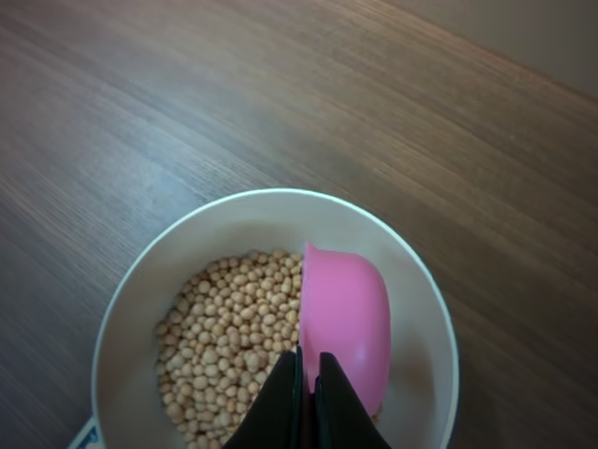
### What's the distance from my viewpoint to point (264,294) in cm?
Approx. 24.2 cm.

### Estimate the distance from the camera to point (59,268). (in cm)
Approx. 31.7 cm.

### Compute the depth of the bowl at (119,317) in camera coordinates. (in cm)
Approx. 20.2 cm.

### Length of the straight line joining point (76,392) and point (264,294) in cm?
Approx. 15.8 cm.

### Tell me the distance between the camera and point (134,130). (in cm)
Approx. 36.4 cm.

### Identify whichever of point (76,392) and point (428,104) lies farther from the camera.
Point (428,104).

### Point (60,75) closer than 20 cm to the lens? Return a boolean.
False

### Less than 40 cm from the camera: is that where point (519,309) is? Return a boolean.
True

